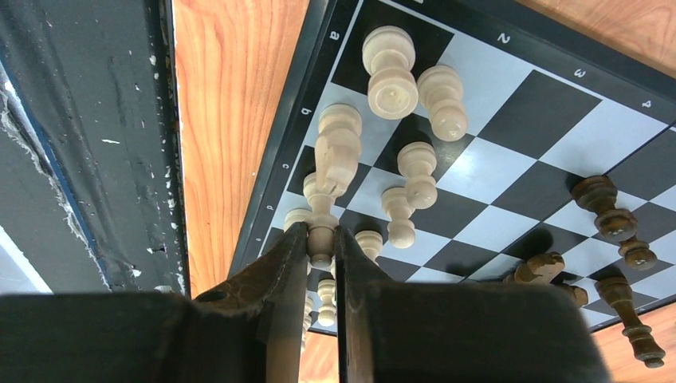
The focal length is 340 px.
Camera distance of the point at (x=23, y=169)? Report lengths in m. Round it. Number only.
0.19
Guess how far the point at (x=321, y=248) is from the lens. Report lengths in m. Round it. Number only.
0.13
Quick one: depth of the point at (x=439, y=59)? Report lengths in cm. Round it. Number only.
12
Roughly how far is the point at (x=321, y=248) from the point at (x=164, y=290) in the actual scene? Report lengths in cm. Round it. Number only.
23
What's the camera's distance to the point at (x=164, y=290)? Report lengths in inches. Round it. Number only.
12
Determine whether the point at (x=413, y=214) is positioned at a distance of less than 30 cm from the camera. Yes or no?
yes
